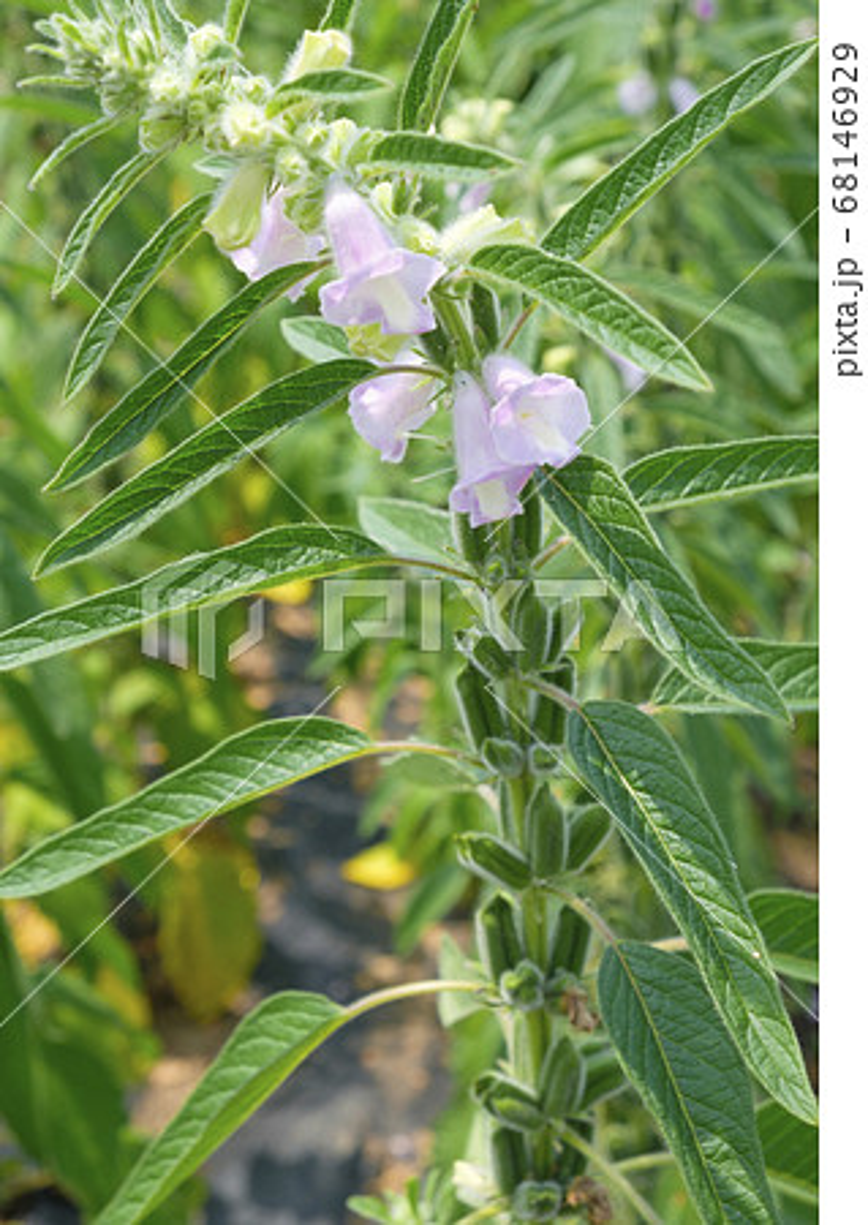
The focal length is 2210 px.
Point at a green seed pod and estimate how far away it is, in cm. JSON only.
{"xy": [545, 834], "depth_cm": 50.4}
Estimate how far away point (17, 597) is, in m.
0.738
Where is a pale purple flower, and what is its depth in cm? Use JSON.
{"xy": [374, 270], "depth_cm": 43.9}
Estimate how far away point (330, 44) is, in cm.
45.9
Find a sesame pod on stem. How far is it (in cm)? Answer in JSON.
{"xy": [499, 935], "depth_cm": 52.5}
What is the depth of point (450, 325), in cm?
47.1
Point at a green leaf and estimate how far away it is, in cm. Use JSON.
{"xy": [695, 883], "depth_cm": 44.0}
